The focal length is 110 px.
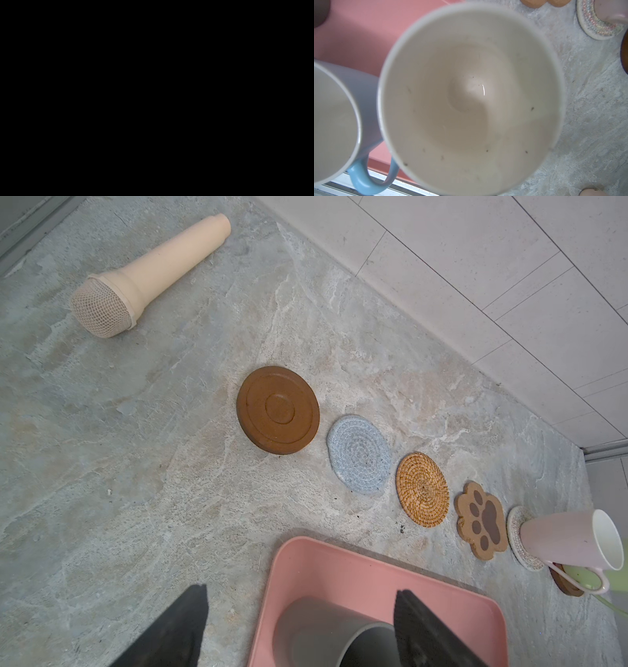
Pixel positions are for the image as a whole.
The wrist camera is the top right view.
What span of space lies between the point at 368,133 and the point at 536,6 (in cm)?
27.4

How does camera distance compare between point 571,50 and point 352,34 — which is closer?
point 352,34

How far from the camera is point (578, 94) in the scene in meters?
0.210

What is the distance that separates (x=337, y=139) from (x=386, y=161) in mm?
97

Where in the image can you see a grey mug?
(470, 95)

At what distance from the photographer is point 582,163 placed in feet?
0.750

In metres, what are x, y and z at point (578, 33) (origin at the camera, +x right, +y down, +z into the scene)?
(0.201, -0.118, 0.196)

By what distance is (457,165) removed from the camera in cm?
6.7

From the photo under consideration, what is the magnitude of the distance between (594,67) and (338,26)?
0.426 metres

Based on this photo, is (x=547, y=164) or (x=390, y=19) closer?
(x=390, y=19)

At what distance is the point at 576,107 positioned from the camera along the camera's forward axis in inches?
8.36

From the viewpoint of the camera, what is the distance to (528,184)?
22.0cm

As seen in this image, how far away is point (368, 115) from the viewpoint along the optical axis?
0.081 m

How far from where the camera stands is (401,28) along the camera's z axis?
6.52 inches

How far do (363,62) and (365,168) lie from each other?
149mm

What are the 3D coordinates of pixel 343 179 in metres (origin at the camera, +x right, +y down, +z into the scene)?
(-0.203, 0.116, 0.181)

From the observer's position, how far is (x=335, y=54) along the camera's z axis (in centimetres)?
16.0

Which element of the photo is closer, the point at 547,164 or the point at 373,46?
the point at 373,46
